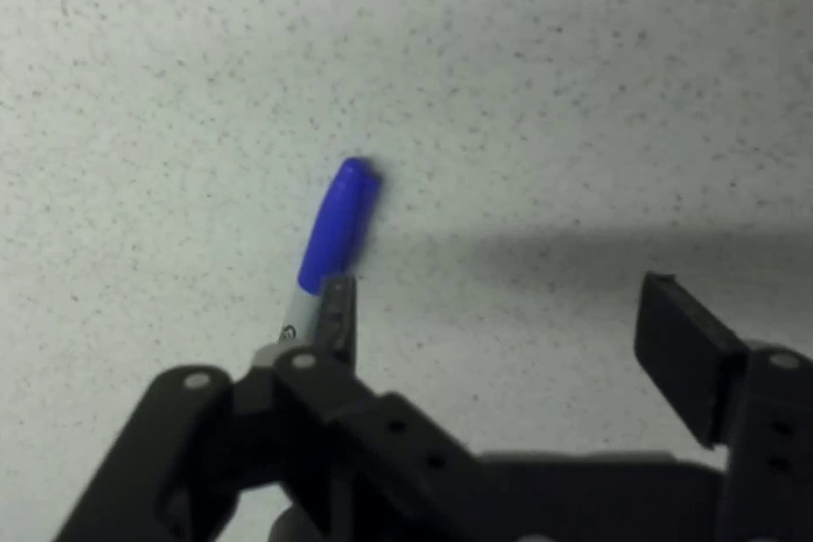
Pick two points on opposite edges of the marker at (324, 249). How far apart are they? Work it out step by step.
Real size ≈ 1.7 cm
Edge pixels: (307, 244), (354, 260)
Size in pixels = √((354 - 307)² + (260 - 244)²) = 50 px
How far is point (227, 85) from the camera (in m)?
0.192
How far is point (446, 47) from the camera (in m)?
0.177
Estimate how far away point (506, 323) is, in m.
0.229
